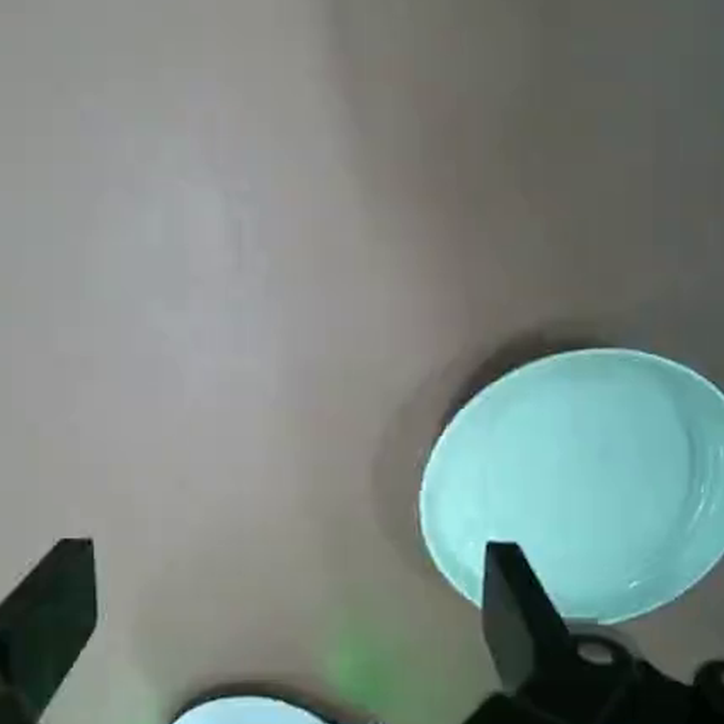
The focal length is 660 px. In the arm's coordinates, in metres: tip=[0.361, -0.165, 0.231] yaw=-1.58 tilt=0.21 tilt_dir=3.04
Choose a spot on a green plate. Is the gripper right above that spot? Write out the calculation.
Green plate: pixel (590, 481)
Where the gripper would land: (328, 291)
Error right in the picture: about 0.163 m
Error up in the picture: about -0.123 m
Picture right, in the arm's axes = (cos(yaw), sin(yaw)) = (cos(-1.58), sin(-1.58)) = (-0.009, -1.000)
Picture up, in the arm's axes = (-sin(yaw), cos(yaw)) = (1.000, -0.009)
Move = error right * picture right + error up * picture up = 0.163 * (-0.009, -1.000) + (-0.123) * (1.000, -0.009) = (-0.124, -0.162) m
Target = tip + move = (0.361, -0.165) + (-0.124, -0.162) = (0.237, -0.327) m
Distance to move = sqrt((-0.124)^2 + (-0.162)^2) = 0.204 m
Lined up (within 0.02 m)? 0.204 >= 0.02, so no
